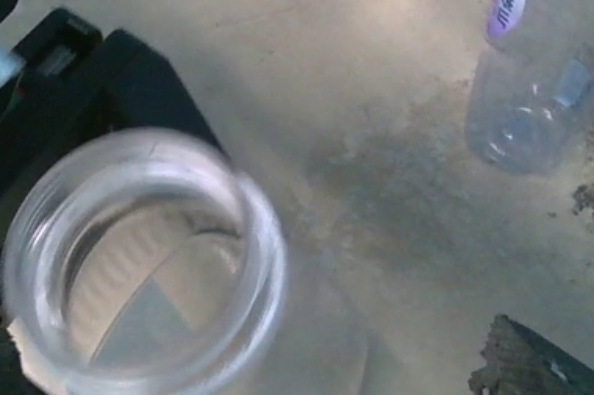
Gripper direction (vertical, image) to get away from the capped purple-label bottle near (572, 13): down.
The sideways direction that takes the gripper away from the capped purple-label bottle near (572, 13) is left.
